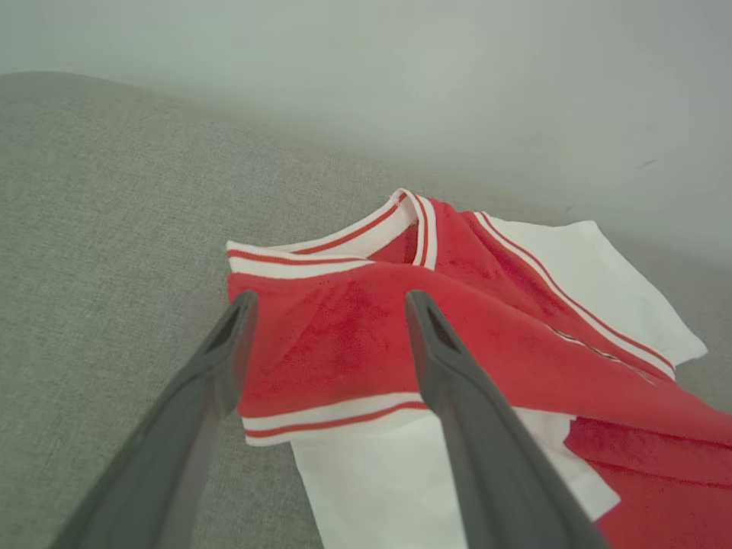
farther target (the spot at pixel column 677, row 85, the spot at pixel column 672, row 505): The spot at pixel column 677, row 85.
the spot at pixel column 165, row 471 camera distance: 0.057 metres.
nearer the camera, the spot at pixel column 627, row 424 or the spot at pixel column 553, row 289: The spot at pixel column 627, row 424.
the spot at pixel column 499, row 222 camera distance: 0.271 metres.
the spot at pixel column 570, row 86 range from camera: 0.351 metres.
spatial distance the spot at pixel column 672, row 505 to the spot at pixel column 553, row 289: 0.117 metres.
